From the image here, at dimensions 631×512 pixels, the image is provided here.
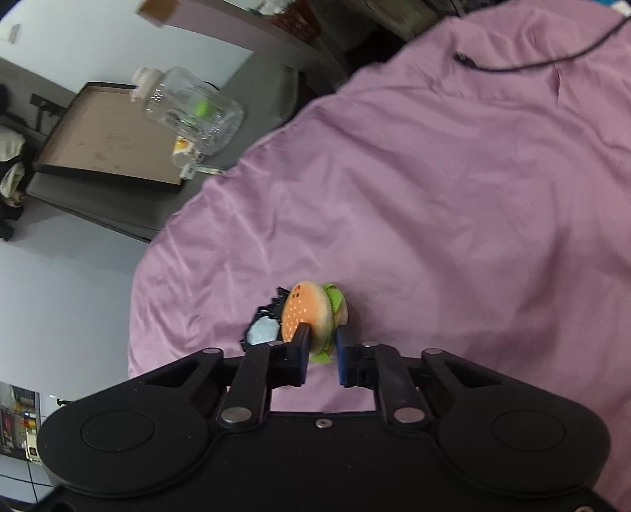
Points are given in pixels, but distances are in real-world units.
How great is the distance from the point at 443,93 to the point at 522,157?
0.084 metres

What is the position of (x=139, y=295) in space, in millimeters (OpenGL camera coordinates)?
(-355, -68, -485)

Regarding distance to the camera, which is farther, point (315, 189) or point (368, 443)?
point (315, 189)

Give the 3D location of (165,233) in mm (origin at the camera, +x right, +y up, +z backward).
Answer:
(-265, 45, -442)

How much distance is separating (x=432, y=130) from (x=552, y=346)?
15.9 centimetres

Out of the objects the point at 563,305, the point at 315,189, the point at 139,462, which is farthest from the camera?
the point at 315,189

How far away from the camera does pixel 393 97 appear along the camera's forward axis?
0.208 meters

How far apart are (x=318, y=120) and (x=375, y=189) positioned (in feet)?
0.343

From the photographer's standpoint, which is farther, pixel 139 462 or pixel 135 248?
pixel 135 248

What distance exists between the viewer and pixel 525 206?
0.135 m

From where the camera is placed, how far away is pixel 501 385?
0.061 m

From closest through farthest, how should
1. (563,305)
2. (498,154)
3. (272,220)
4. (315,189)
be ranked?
(563,305) → (498,154) → (315,189) → (272,220)

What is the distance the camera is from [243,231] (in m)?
0.299

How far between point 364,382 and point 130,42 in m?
0.919

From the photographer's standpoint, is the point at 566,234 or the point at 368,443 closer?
the point at 368,443

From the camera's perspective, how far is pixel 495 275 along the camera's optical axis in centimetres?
13.7

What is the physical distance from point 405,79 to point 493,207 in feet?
0.452

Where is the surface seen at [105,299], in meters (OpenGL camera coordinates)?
(-1.102, -0.198, -1.183)

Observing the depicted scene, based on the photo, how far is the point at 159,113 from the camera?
413mm

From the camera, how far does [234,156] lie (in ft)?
1.440

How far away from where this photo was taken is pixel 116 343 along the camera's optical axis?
1.160 meters

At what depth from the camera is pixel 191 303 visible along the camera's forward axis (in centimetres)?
34.0

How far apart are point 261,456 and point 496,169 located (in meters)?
0.183
